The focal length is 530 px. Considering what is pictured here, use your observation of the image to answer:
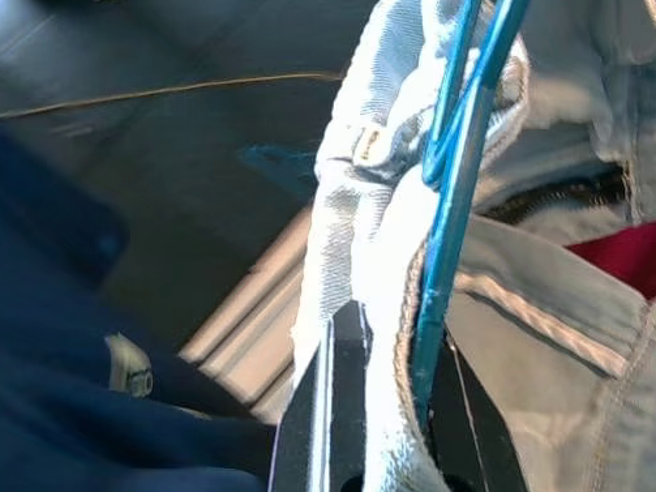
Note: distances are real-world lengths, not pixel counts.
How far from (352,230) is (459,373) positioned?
0.183ft

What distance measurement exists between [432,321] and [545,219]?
0.110 metres

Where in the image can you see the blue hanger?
(463, 178)

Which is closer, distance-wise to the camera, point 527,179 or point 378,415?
point 378,415

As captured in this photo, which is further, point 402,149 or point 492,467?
point 402,149

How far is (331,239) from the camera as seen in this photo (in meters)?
0.130

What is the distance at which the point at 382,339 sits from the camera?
2.80 inches

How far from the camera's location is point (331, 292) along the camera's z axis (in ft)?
0.409

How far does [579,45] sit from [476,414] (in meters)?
0.119

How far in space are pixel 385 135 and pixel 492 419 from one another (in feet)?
0.248

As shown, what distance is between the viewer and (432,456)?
0.217ft

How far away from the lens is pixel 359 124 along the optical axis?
13.7cm

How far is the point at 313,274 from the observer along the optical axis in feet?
0.433

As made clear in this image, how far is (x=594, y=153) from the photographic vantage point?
159mm

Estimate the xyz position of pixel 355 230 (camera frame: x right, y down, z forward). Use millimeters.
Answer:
(7, -4, 126)

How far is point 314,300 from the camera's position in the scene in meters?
0.128

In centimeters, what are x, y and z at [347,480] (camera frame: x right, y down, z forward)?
(0.2, 2.8, 6.2)
